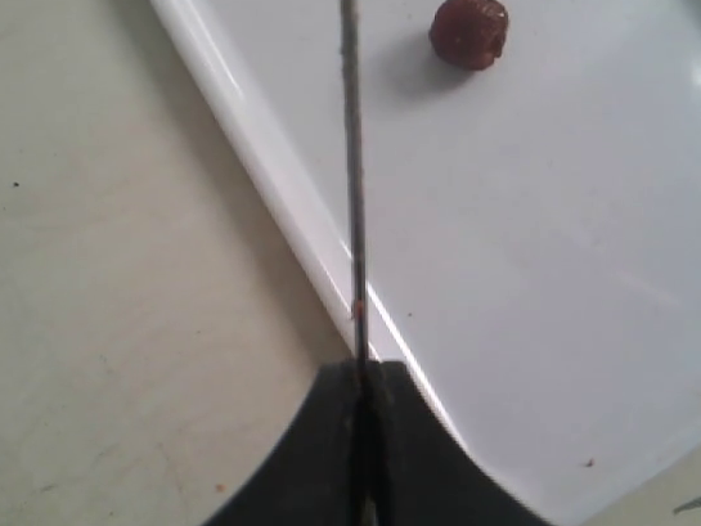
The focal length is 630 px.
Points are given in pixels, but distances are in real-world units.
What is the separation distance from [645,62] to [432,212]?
0.099 m

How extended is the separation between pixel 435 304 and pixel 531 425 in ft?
0.163

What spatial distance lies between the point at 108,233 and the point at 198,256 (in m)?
0.032

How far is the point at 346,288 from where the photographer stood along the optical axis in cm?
21.2

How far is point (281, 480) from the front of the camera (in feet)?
0.259

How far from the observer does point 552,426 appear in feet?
0.689

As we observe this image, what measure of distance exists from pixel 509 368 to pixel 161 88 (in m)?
0.158

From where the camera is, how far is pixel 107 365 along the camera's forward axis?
21.2 cm

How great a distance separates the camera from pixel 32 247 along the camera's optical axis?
0.715ft

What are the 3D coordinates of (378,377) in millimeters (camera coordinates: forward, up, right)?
(107, -19, 5)

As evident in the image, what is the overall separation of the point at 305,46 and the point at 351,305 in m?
0.098

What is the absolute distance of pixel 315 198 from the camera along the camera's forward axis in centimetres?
22.1

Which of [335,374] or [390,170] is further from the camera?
[390,170]

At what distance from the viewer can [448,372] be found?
212mm

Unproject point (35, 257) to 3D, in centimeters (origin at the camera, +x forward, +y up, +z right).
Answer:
(21.7, 0.2, -10.7)

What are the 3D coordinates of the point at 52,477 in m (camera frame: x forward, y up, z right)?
(0.205, -0.068, -0.094)

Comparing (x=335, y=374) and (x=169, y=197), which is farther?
(x=169, y=197)

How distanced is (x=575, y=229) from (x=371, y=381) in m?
0.141

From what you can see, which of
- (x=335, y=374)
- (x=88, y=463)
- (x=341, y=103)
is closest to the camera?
(x=335, y=374)

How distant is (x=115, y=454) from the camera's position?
0.207 meters

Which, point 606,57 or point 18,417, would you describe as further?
point 606,57

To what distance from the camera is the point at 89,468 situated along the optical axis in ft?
0.675

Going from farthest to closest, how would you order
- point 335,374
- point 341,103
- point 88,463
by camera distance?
point 341,103, point 88,463, point 335,374
